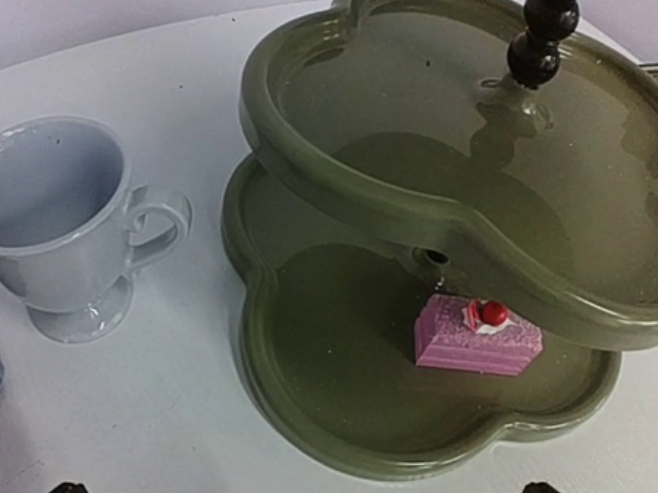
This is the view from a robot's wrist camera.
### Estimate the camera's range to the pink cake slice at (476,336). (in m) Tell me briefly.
I'd estimate 0.252 m.

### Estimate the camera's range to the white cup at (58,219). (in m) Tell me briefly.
I'd estimate 0.244 m.

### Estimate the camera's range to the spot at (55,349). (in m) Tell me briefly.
I'd estimate 0.240 m.

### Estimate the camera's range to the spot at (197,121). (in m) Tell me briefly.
I'd estimate 0.376 m.

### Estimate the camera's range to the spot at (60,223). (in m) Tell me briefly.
I'd estimate 0.246 m.

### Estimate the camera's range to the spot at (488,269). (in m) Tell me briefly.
I'd estimate 0.151 m.

